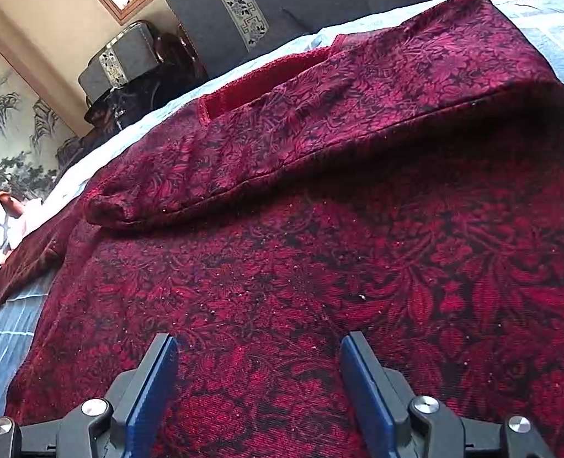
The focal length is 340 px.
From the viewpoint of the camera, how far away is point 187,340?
0.479 feet

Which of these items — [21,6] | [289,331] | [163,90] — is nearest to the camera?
[289,331]

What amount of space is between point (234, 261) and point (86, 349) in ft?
0.344

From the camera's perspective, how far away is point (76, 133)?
178.9 cm

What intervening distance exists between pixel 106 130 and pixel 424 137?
1.161 meters

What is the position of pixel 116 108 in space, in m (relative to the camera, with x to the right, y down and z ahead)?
(-0.523, -0.398, 0.954)

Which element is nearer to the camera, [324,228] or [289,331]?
[289,331]

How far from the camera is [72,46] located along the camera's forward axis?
57.65 inches

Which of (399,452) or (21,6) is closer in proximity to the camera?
(399,452)

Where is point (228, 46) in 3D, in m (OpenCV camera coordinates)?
(-0.196, -0.720, 1.187)

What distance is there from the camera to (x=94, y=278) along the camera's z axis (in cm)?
21.2

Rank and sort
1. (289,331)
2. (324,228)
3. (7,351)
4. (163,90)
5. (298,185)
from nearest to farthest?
1. (289,331)
2. (324,228)
3. (298,185)
4. (7,351)
5. (163,90)

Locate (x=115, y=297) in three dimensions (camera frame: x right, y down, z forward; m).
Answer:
(-0.102, 0.042, 0.189)

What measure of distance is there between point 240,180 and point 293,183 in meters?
0.036

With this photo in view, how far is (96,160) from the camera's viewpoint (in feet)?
1.879

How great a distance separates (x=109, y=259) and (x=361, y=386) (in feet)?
0.661

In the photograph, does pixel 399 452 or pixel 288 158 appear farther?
pixel 288 158

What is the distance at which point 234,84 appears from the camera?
0.340m

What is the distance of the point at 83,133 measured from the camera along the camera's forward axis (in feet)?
5.970

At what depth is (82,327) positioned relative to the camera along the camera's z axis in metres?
0.182

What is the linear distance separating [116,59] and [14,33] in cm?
93.2

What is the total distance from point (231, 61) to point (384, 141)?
125.9 centimetres

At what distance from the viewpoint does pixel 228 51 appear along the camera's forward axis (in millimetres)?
1198
